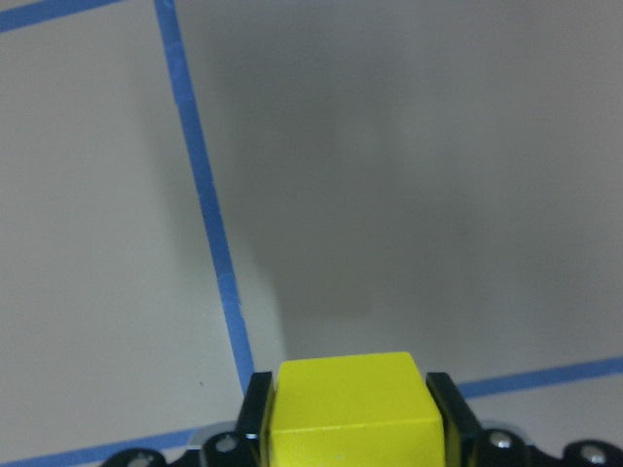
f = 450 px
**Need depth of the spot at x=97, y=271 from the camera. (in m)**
Roughly 0.243 metres from the viewpoint.

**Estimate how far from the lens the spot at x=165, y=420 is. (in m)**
Depth: 0.253 metres.

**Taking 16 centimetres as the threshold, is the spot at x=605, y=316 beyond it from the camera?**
yes

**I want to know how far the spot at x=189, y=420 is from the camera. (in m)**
About 0.252 metres from the camera.

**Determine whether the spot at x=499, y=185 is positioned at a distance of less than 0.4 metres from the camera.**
yes

